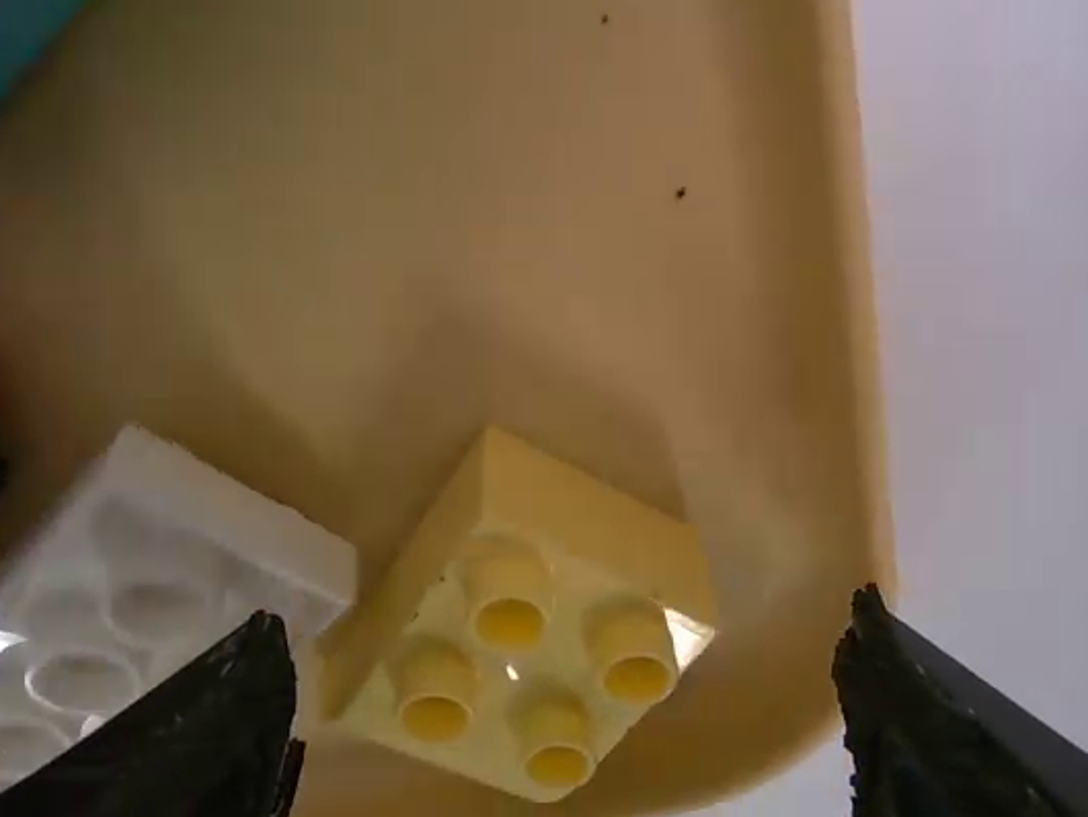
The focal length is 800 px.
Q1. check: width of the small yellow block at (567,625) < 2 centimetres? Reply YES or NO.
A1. NO

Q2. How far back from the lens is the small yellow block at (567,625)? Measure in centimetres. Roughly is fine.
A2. 9 centimetres

